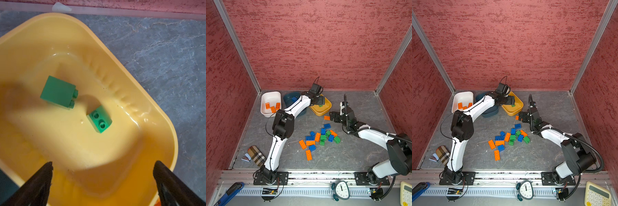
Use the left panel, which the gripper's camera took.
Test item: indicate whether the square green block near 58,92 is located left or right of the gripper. Left
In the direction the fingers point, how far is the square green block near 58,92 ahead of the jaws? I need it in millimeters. Approximately 86 mm
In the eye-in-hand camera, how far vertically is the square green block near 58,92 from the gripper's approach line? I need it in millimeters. Up by 29 mm
